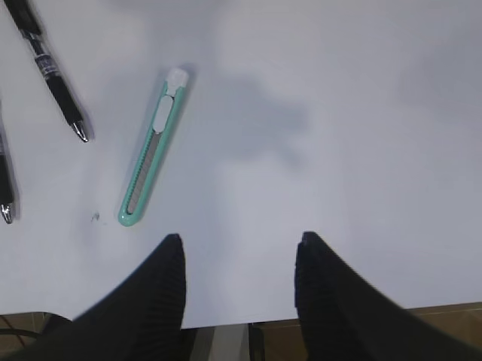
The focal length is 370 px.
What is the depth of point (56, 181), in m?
0.296
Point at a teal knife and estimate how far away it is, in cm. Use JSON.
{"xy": [152, 147], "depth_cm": 28.2}
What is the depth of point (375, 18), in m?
0.280
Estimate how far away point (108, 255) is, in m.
0.297
